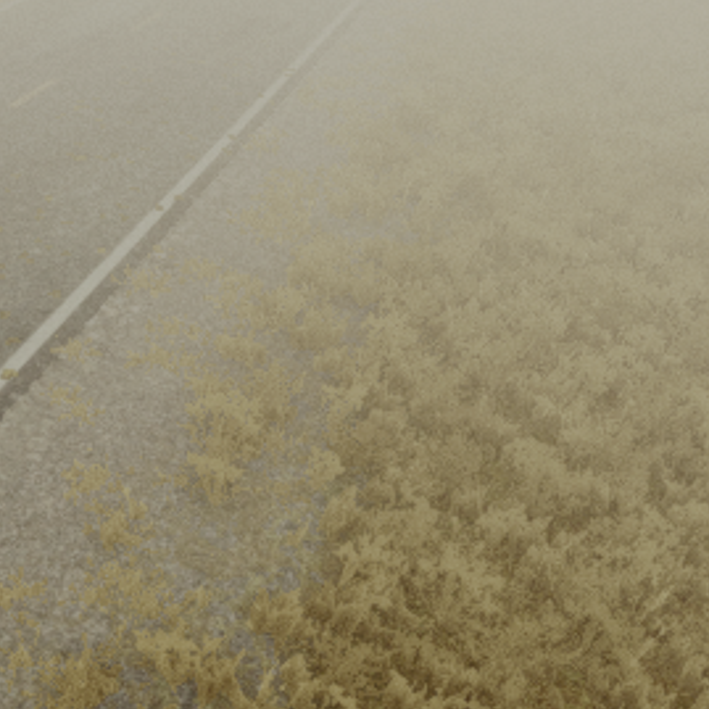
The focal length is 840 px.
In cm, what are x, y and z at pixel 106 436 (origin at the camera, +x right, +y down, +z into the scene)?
(-237, 78, 773)

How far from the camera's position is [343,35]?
19948 mm

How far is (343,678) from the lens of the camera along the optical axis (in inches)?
229

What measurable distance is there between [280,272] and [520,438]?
373cm

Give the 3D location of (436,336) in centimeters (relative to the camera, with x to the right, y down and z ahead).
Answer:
(84, -15, 1020)

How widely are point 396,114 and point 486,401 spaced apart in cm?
763

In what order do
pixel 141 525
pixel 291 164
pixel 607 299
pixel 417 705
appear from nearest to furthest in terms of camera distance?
pixel 417 705 < pixel 141 525 < pixel 607 299 < pixel 291 164

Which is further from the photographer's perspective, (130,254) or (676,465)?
(130,254)

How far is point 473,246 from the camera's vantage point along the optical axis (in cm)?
1157

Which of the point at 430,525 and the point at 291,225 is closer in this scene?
the point at 430,525

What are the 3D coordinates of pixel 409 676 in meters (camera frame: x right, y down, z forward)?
(0.40, 2.42, 6.24)

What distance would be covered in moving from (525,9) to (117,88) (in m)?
10.9

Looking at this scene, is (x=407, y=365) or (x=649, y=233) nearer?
(x=407, y=365)

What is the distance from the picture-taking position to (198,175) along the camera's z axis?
12.7 m

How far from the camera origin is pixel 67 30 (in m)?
17.9

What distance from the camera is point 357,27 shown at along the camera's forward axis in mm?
20627

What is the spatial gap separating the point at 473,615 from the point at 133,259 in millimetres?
6206

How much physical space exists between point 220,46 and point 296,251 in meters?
8.45

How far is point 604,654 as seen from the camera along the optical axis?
21.2 ft

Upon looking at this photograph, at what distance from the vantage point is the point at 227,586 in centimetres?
644

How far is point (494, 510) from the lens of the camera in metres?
7.97

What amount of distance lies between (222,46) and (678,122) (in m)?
8.46

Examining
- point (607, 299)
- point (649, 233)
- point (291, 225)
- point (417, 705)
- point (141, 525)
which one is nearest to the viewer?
point (417, 705)
